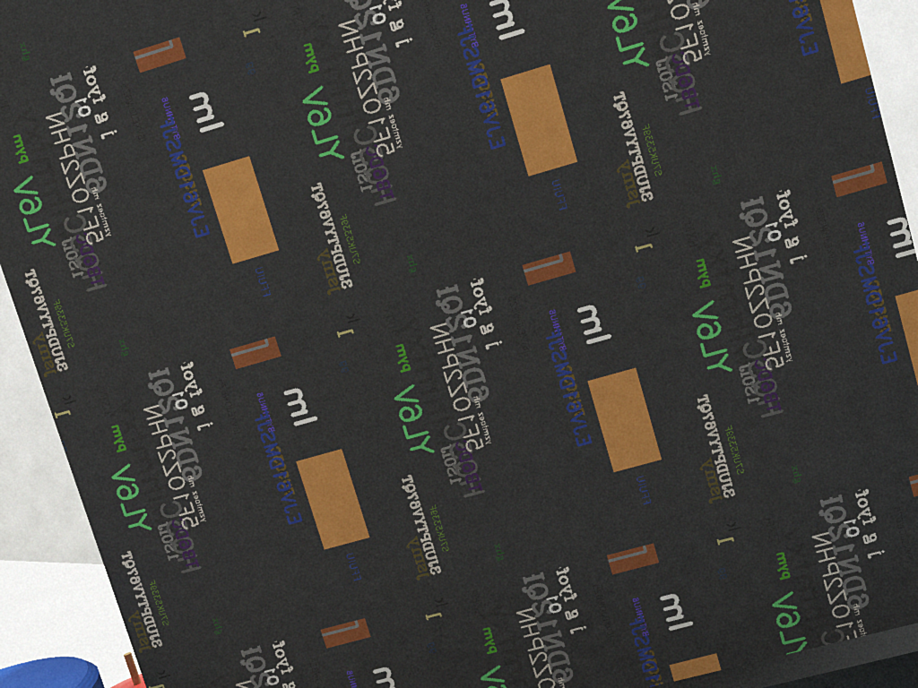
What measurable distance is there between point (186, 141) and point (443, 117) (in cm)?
5.7

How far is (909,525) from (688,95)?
0.106 metres

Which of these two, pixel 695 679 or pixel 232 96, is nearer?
pixel 695 679

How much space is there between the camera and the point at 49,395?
0.309 m

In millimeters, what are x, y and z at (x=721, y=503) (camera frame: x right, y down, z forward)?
(58, 36, 301)

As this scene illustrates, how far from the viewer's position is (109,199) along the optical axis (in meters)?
0.301

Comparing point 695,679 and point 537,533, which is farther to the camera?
point 537,533

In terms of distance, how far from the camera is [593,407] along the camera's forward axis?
0.984 feet

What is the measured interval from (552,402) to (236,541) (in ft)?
0.262

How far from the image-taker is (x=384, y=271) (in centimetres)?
29.9

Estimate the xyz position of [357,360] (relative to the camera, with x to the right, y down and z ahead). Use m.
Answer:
(-0.023, 0.004, 0.302)

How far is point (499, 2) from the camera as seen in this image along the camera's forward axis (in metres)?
0.287

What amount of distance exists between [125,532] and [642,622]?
4.74 inches

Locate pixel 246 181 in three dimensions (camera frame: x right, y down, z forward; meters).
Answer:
(-0.047, -0.036, 0.298)

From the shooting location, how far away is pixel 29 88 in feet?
0.978

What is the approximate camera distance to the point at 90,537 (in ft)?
10.515

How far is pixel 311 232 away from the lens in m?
0.298

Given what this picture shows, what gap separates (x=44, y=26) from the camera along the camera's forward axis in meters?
0.296

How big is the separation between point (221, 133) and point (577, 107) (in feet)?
0.255
